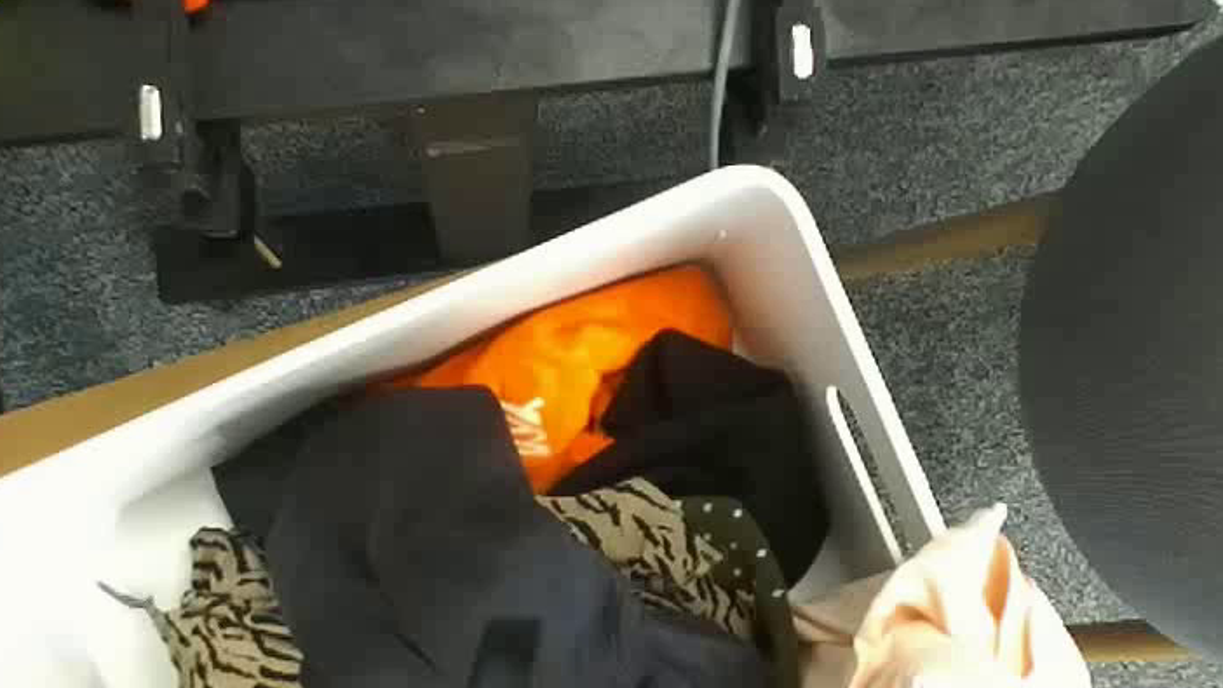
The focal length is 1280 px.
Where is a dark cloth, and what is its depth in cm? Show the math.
Position in the image: (702, 422)
Endpoints: (607, 409), (819, 488)
Apparent span = √((819 - 607)² + (488 - 409)²) = 226 px
True span ≈ 10.6 cm
Depth = focal length · true span / apparent span = 1280 · 10.6 / 226 = 60.0 cm
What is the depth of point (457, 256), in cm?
133.3
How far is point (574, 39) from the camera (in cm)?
49.2
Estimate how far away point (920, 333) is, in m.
1.299
